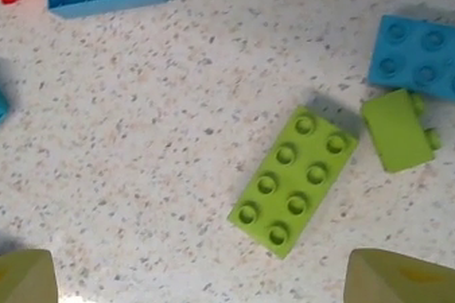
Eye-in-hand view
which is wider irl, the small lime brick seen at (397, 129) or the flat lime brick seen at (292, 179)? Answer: flat lime brick
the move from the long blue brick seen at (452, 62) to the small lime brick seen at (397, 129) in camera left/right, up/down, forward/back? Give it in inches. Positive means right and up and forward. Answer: [-1, -1, 0]
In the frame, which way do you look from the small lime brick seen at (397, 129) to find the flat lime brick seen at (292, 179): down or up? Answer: down
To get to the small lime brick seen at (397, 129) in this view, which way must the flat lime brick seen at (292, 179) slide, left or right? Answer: right
